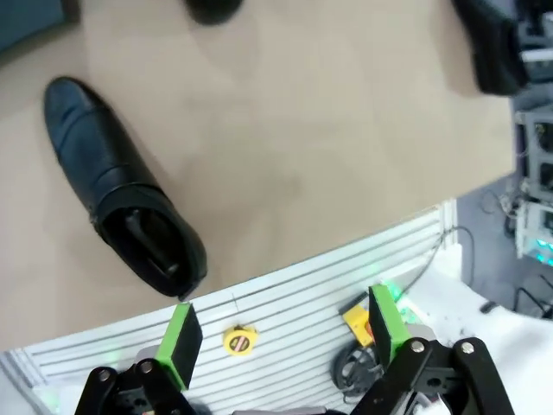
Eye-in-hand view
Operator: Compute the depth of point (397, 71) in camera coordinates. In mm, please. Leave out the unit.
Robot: 391
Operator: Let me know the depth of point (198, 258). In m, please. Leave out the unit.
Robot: 0.291
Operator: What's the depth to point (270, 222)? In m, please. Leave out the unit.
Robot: 0.391
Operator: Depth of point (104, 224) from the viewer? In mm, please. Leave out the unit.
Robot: 245
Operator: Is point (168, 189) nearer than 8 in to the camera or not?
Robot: No.
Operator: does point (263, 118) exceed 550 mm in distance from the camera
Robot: No.
